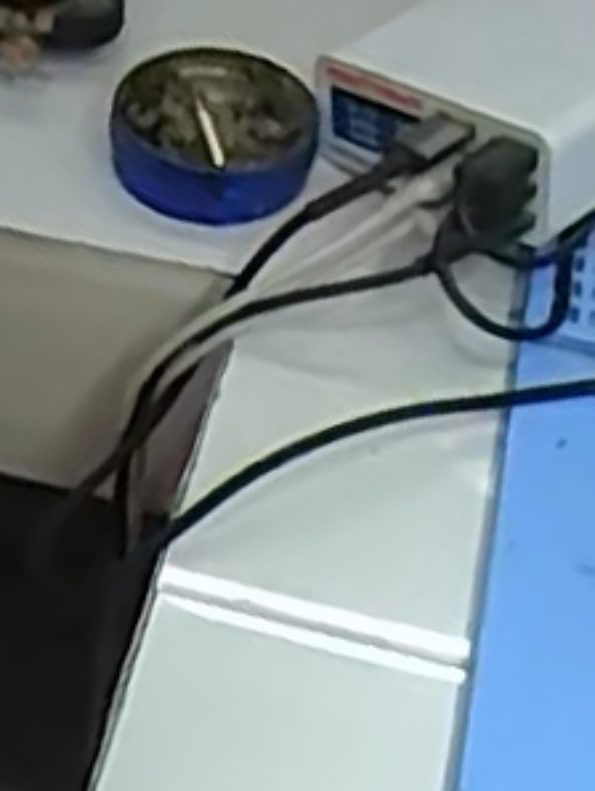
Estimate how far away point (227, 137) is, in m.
0.483
